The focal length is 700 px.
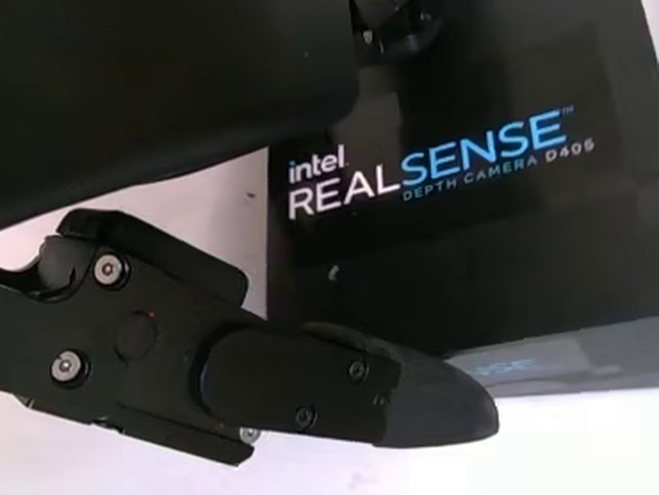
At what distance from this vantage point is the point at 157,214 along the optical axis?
0.769 ft

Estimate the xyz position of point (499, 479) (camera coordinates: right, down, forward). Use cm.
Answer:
(4.5, 6.2, 18.8)

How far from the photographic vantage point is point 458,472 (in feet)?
0.626

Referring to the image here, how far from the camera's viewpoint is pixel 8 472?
217mm

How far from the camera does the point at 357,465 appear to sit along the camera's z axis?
0.199 metres

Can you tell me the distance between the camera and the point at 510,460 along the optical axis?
0.618 ft

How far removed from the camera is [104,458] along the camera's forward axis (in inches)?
8.45

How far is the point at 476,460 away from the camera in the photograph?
191mm

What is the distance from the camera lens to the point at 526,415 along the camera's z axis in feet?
0.626

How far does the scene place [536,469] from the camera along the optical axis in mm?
186

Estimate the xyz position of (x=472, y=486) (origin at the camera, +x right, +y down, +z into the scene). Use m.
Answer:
(0.038, 0.064, 0.188)

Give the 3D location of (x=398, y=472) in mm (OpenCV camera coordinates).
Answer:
(19, 63, 195)
